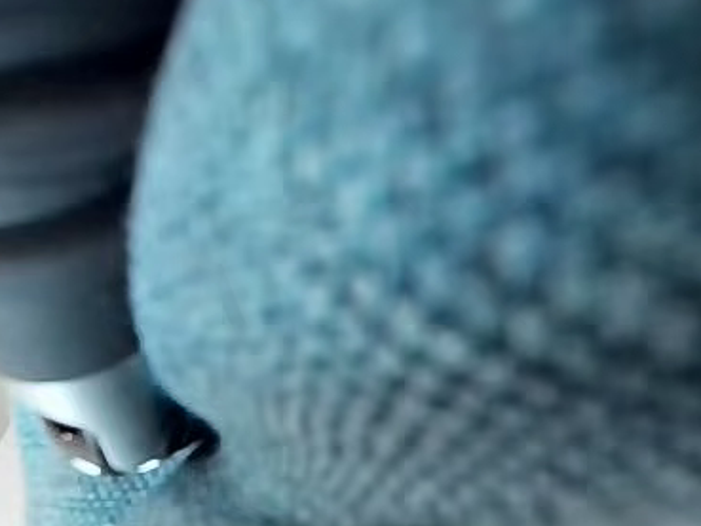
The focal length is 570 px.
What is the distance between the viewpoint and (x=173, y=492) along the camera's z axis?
0.262 feet

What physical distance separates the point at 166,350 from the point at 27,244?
3.0cm

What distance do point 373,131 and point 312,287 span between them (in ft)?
0.055

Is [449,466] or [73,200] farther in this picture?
[73,200]

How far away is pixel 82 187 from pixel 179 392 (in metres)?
0.034

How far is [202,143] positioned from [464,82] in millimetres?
31

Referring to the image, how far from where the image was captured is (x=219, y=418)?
7.3 centimetres

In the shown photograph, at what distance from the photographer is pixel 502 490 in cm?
5.2

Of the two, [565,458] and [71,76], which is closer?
[565,458]

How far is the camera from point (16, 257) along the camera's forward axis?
0.273 feet

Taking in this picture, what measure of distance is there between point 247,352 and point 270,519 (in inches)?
0.78

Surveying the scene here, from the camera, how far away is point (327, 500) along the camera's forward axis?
60mm

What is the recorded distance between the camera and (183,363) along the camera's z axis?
7.4 cm

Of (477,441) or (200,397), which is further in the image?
(200,397)

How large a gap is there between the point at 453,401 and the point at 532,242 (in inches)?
0.62

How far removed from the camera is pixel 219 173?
6.7 cm

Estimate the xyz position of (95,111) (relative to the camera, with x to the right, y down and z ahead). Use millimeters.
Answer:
(-34, -21, 75)

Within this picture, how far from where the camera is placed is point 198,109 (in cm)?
6.7

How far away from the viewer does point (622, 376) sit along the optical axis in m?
0.049

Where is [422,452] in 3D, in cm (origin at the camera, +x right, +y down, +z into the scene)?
(0.7, 1.8, 5.5)

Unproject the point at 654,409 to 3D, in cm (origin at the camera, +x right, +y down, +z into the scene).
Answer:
(2.4, 1.2, 4.8)
